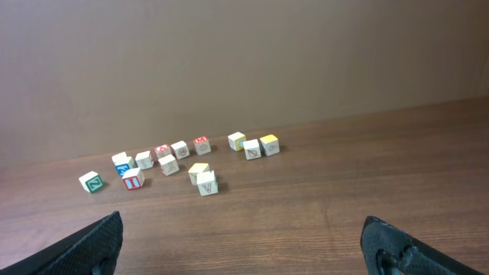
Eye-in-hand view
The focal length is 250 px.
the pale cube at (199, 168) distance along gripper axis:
323 mm
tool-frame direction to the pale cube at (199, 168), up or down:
down
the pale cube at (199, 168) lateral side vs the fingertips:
left
